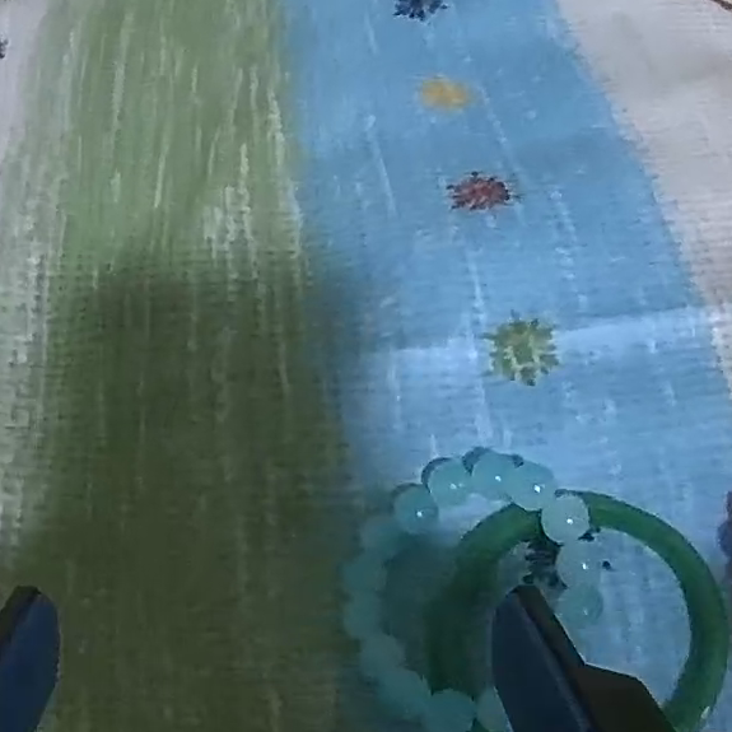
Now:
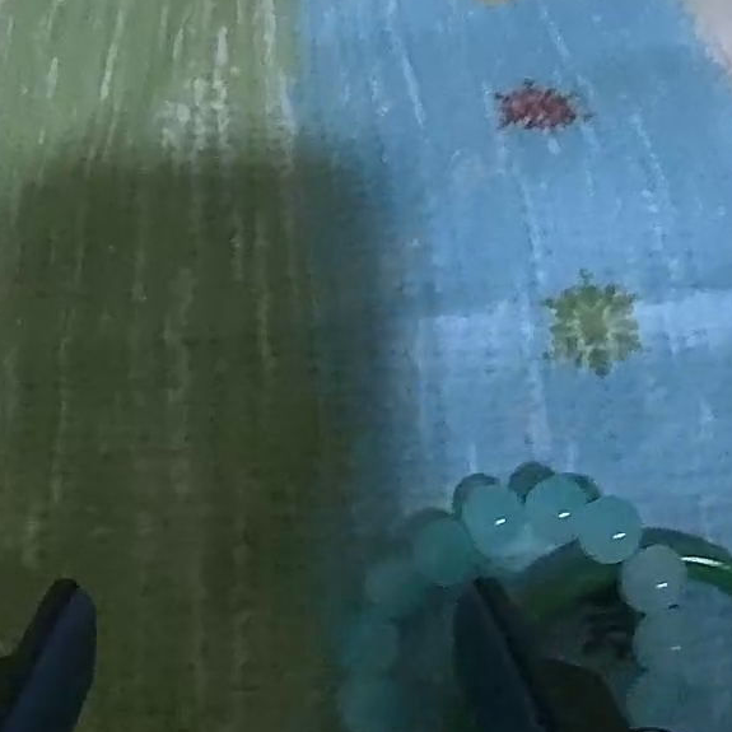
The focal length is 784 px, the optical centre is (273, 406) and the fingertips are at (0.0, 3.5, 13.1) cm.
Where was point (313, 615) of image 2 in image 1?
[324, 558]
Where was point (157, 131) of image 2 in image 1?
[199, 228]
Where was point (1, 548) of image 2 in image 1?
[101, 523]
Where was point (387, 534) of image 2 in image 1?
[375, 501]
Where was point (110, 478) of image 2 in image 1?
[177, 472]
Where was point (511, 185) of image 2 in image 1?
[458, 253]
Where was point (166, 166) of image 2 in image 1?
[208, 253]
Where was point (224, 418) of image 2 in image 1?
[257, 427]
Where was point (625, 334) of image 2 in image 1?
[547, 354]
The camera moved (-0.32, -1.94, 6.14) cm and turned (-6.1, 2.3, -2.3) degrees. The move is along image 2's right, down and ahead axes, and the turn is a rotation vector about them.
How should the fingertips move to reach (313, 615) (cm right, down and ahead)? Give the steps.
Match in image 1: (324, 558)
Lens distortion: small
Without the rotation = (324, 558) rotated by (6.1, -2.3, 2.3) degrees = (288, 474)
Shift in y = 474 - 615 = -141 px
Pixels from centre = 474 - 406 = 68 px
Depth = (focal length * move down - pixels from centre * move ahead) / shift = (784 * (-1.94) - 68 * 6.14) / (-141) = (-1520.96 - 417.52) / (-141) = -1938.48 / (-141) = 13.7 cm
Right of the camera = (x - centre x) * depth / focal length = (313 - 273) * 13.7 / 784 = 0.7 cm
Down from the camera = (y - centre y) * depth / focal length = (615 - 406) * 13.7 / 784 = 3.7 cm
From the fingertips = (right, down, depth) - fingertips = (0.7, 3.7, 13.7) - (0.0, 3.5, 13.1) = (0.7, 0.2, 0.6) cm
Would closing now pinch that exact spot? maybe
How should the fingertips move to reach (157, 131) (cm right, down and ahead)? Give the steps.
Match in image 1: (199, 228)
Lens distortion: too large to triangulate
Depth: about 17.3 cm
Right of the camera: about -2.7 cm
Down from the camera: about -6.4 cm
From the fingertips = (right, down, depth) - fingertips = (-2.7, -6.4, 17.3) - (0.0, 3.5, 13.1) = (-2.7, -9.9, 4.2) cm
Would closing now pinch that exact spot? no
